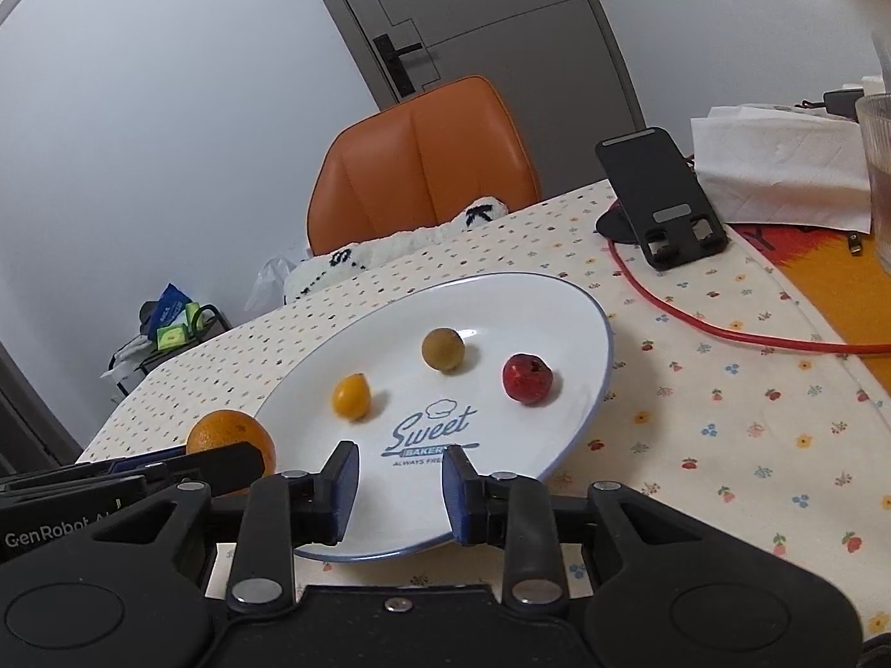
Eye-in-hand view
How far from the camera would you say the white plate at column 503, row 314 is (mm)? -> Approximately 284 millimeters.
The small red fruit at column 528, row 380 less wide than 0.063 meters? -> Yes.
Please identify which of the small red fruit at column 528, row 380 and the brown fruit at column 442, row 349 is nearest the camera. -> Closer: the small red fruit
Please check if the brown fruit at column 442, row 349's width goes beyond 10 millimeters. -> Yes.
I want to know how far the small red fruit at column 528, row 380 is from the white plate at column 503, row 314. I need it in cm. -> 7 centimeters or so.
